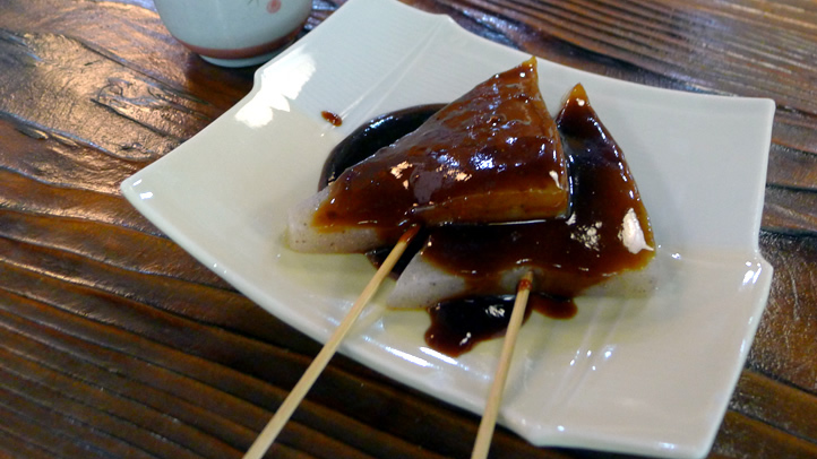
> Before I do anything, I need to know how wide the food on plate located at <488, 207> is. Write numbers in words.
ten centimetres
